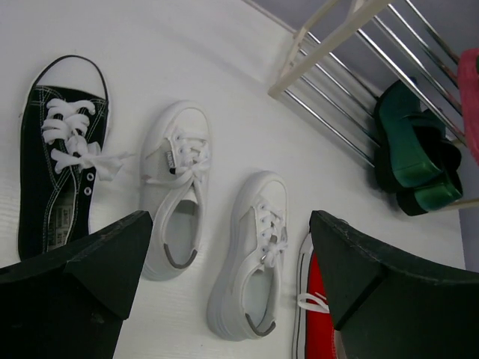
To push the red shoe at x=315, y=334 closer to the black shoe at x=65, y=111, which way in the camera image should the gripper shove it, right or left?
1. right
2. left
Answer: 2.
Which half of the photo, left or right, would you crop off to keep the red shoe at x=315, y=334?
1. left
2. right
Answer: 1.
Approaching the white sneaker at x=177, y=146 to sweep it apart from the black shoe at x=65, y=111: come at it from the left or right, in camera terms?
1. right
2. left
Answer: 2.
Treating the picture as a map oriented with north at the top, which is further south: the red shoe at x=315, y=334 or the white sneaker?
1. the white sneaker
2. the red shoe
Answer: 2.
